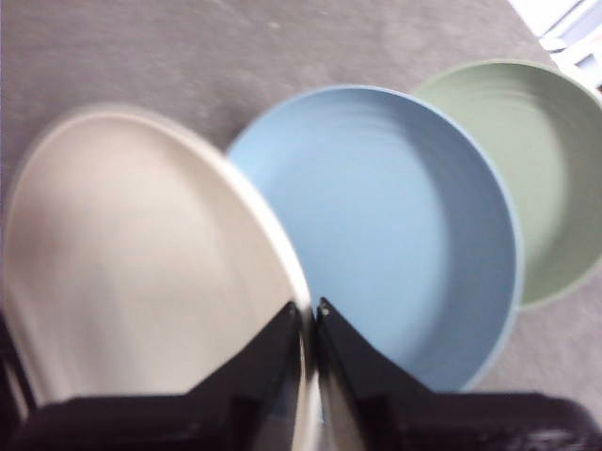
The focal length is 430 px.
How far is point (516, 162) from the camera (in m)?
0.334
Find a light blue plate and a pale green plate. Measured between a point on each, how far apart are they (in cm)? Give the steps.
Light blue plate: pixel (389, 202), depth: about 25.3 cm
Pale green plate: pixel (536, 122), depth: about 32.4 cm
Gap across the image: about 13.9 cm
Depth gap = 32.4 - 25.3 = 7.1 cm
Total distance = sqrt(gap across the image^2 + depth gap^2) = sqrt(13.9^2 + 7.1^2) = 15.6 cm
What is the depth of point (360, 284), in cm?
26.3
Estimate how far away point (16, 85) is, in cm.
32.7
